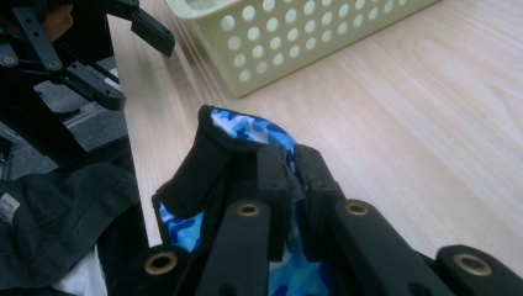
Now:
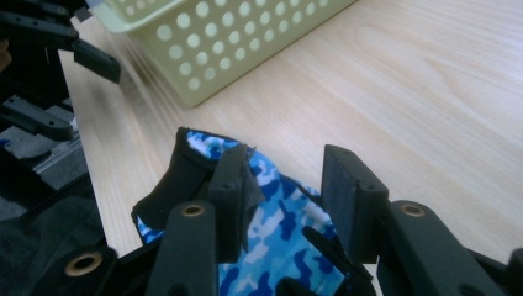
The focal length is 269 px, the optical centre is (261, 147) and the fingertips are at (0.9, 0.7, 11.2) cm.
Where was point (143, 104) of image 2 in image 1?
[189, 85]
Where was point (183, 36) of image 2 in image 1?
[244, 28]
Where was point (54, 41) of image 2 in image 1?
[115, 8]
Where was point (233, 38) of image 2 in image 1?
[292, 35]
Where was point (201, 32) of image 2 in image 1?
[263, 26]
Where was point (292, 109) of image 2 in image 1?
[340, 116]
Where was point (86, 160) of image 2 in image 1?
[127, 132]
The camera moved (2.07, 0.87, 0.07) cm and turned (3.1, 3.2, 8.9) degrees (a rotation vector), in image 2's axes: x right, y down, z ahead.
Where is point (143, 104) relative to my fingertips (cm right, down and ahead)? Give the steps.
Same point in image 1: (189, 85)
Lens distortion: small
Without the rotation = (189, 85) rotated by (-3.1, -3.2, -8.9) degrees = (166, 112)
Disparity in x = 166 - 143 = 23 px
Pixels from centre = 166 - 261 = -95 px
Depth = (focal length * move right - pixels from centre * move ahead) / disparity = (269 * 2.07 - (-95) * 0.07) / 23 = (556.83 - (-6.65)) / 23 = 563.48 / 23 = 24.5 cm
Right of the camera = (x - centre x) * depth / focal length = (143 - 261) * 24.5 / 269 = -10.7 cm
Down from the camera = (y - centre y) * depth / focal length = (104 - 147) * 24.5 / 269 = -3.9 cm
From the fingertips = (right, down, depth) - fingertips = (-10.7, -3.9, 24.5) - (0.9, 0.7, 11.2) = (-11.6, -4.6, 13.3) cm
Is that point where the fingertips would close? no
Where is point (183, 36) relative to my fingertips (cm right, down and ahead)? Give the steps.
Same point in image 1: (244, 28)
Lens distortion: small
Without the rotation = (244, 28) rotated by (-3.1, -3.2, -8.9) degrees = (213, 49)
Disparity in x = 213 - 183 = 30 px
Pixels from centre = 213 - 261 = -48 px
Depth = (focal length * move right - pixels from centre * move ahead) / disparity = (269 * 2.07 - (-48) * 0.07) / 30 = (556.83 - (-3.36)) / 30 = 560.19 / 30 = 18.7 cm
Right of the camera = (x - centre x) * depth / focal length = (183 - 261) * 18.7 / 269 = -5.4 cm
Down from the camera = (y - centre y) * depth / focal length = (36 - 147) * 18.7 / 269 = -7.7 cm
From the fingertips = (right, down, depth) - fingertips = (-5.4, -7.7, 18.7) - (0.9, 0.7, 11.2) = (-6.3, -8.4, 7.5) cm
Is that point where the fingertips would close? no
